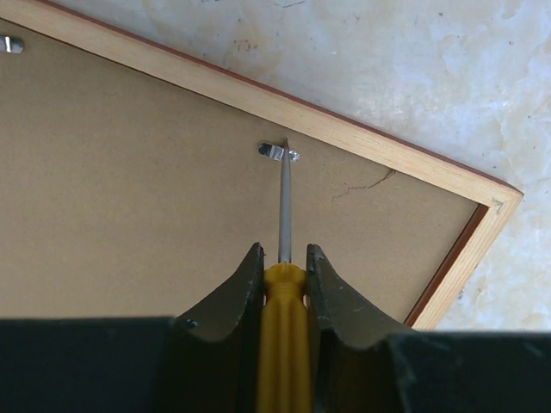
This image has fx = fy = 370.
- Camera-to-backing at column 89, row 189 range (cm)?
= 23
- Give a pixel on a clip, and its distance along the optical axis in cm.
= column 272, row 151, 21 centimetres
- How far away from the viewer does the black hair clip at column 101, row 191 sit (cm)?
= Not in frame.
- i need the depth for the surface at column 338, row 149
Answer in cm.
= 21
